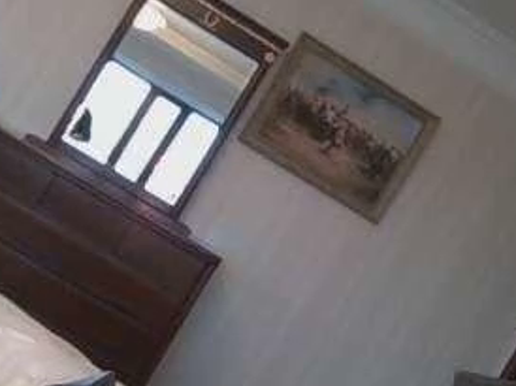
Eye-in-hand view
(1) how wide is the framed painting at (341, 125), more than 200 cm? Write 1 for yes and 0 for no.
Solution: 0
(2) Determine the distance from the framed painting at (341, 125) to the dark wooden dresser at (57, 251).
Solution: 1452 mm
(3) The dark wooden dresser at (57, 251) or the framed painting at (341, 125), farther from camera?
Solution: The framed painting
